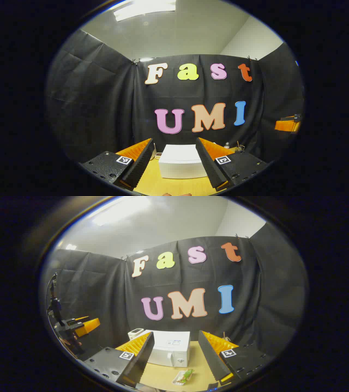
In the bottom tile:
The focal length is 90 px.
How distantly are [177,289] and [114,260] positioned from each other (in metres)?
1.019

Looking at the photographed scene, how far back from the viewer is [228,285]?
28.30 inches

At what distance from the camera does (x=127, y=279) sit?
3.530ft

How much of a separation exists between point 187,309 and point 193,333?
0.294m

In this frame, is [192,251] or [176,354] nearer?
[176,354]

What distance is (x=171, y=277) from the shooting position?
0.879 m

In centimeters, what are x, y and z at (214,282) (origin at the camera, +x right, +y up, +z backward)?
(37.3, 14.4, -75.7)

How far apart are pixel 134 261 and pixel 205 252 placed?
93.9 centimetres

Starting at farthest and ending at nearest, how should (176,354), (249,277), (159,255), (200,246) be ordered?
(159,255), (200,246), (249,277), (176,354)

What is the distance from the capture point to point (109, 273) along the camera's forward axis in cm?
84.6

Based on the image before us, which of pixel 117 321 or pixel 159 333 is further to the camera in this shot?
pixel 117 321

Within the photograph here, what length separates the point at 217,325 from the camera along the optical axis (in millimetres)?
764

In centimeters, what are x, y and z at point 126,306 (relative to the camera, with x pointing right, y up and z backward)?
(-67.6, -16.5, -106.9)

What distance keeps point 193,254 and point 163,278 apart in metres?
0.428

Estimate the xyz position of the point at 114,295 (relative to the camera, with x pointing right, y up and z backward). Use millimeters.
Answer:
(-773, 5, -907)

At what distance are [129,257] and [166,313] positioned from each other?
1.123m

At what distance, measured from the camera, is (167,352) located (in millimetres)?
409

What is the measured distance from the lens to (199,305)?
0.800m

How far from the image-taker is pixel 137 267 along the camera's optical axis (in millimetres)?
1033

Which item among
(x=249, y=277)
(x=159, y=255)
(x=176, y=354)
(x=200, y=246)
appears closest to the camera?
(x=176, y=354)

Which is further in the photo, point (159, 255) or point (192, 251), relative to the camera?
point (159, 255)

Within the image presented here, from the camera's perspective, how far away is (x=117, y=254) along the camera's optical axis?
1.177 m

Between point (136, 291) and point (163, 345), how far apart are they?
2.634 feet
